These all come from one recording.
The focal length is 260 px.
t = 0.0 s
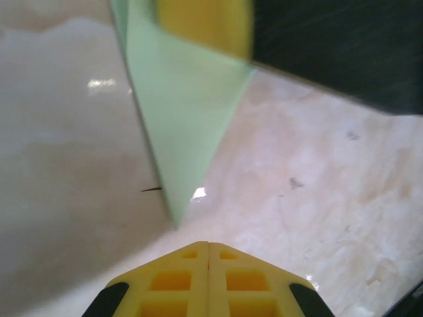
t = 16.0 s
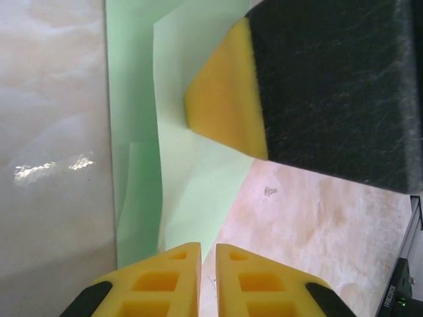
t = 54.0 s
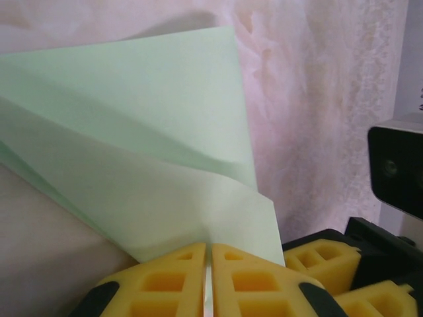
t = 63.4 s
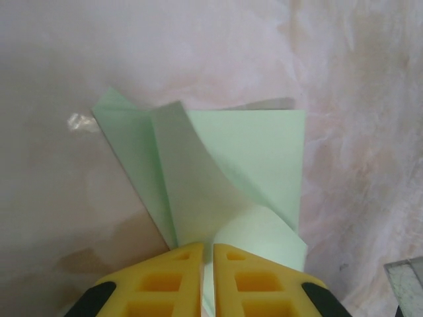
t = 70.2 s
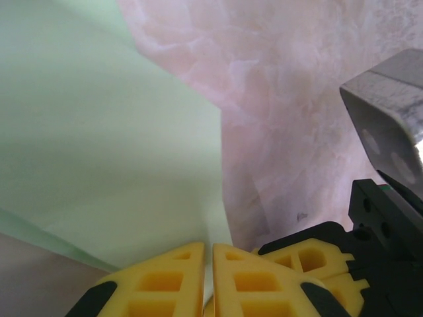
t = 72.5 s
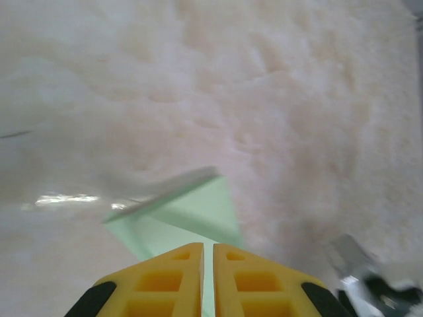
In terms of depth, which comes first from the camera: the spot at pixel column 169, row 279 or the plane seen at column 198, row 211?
the spot at pixel column 169, row 279
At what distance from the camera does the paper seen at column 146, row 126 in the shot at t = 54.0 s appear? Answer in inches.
2.9 inches
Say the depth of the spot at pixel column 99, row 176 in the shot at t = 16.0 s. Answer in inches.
3.6 inches
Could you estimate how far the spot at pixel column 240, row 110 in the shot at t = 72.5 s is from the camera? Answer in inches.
8.2 inches
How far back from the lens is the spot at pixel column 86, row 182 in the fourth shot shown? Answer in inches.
2.7 inches
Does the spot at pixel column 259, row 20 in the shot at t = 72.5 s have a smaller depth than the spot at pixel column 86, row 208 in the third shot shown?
no
